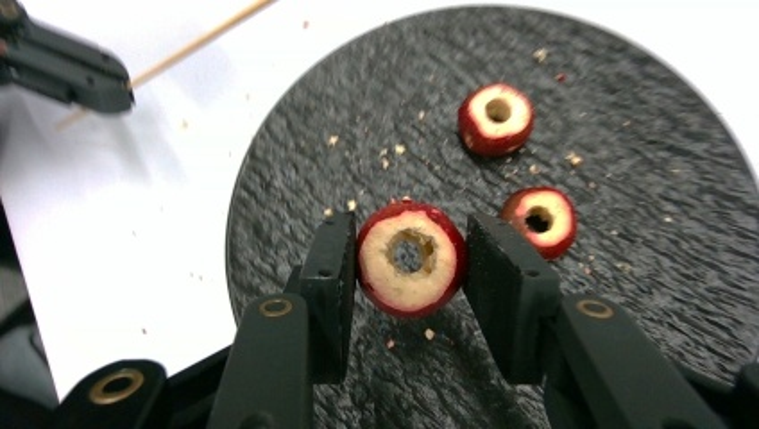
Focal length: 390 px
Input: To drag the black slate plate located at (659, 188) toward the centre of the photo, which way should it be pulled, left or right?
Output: left
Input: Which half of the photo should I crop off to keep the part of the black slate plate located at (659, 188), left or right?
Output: left
